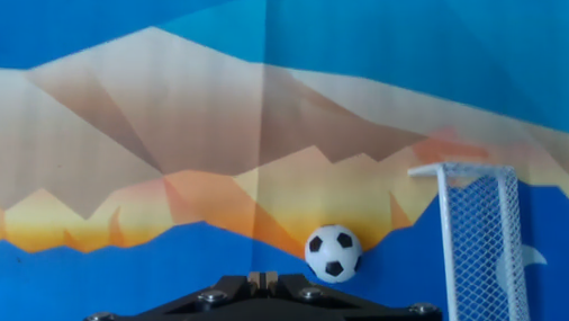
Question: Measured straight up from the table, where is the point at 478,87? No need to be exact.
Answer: Its height is 0 inches.

